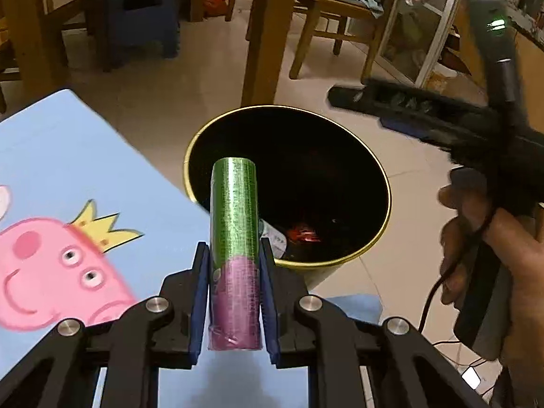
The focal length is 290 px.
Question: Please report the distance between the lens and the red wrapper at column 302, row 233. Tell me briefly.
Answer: Close to 449 millimetres.

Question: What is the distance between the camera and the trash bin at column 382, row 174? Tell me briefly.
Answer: Its depth is about 328 millimetres.

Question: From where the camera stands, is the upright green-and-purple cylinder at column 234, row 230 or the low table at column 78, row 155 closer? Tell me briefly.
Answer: The upright green-and-purple cylinder is nearer the lens.

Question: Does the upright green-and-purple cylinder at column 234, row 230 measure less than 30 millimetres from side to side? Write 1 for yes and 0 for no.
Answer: 1

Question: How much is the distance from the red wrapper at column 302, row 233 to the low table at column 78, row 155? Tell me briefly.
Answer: It's about 345 millimetres.

